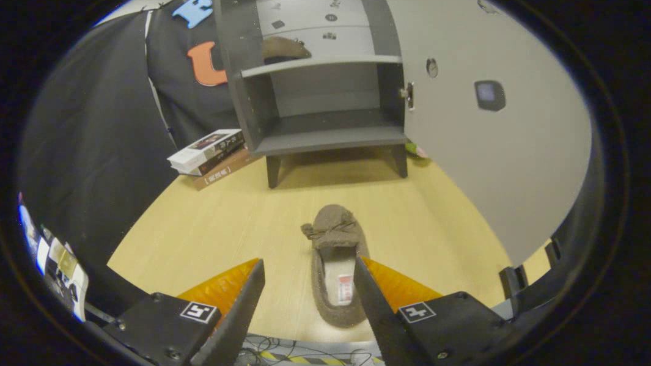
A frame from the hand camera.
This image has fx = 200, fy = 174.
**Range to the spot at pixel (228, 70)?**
Around 30.1 cm.

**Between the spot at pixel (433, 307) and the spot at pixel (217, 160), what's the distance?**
Around 67.0 cm.

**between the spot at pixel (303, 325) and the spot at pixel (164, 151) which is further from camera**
The spot at pixel (164, 151).

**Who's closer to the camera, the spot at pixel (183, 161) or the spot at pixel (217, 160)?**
The spot at pixel (183, 161).

